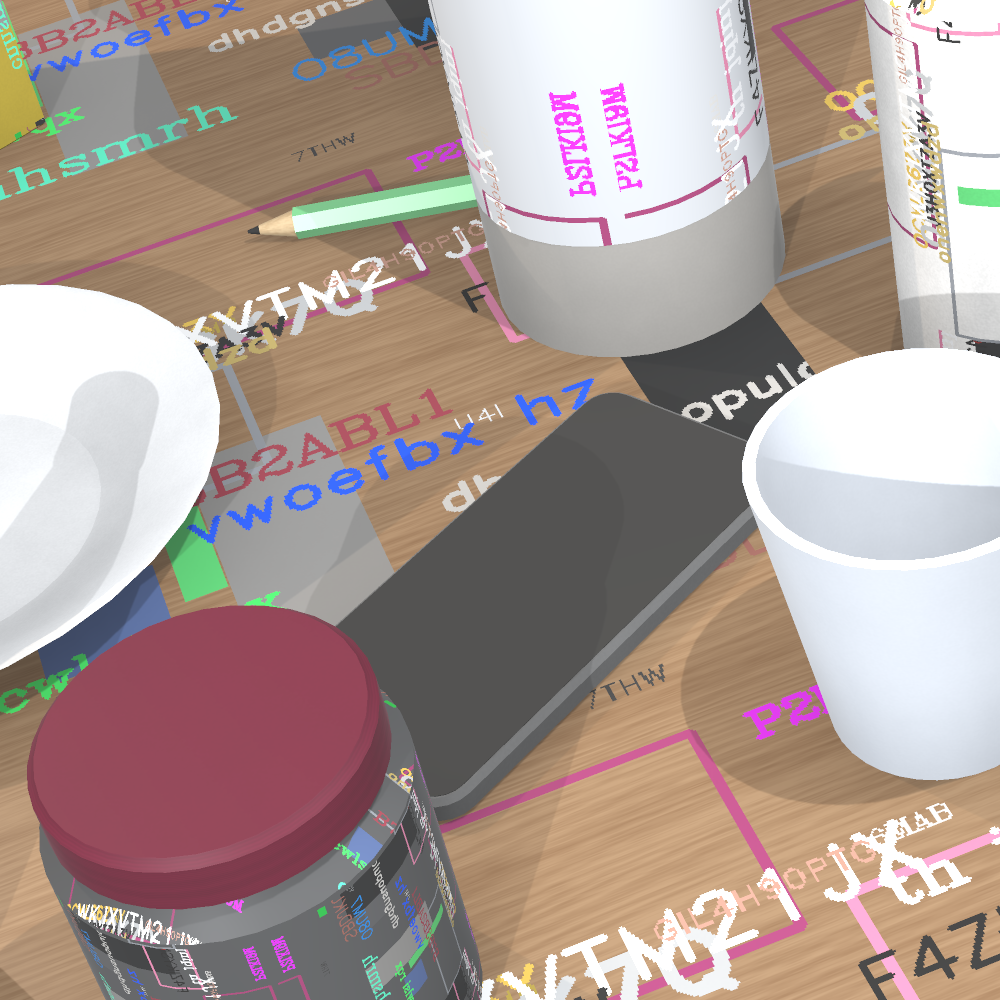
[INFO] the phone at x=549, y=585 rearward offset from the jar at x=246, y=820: 0.17 metres.
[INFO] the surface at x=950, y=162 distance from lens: 0.63 metres.
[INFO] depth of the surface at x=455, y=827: 0.61 metres.
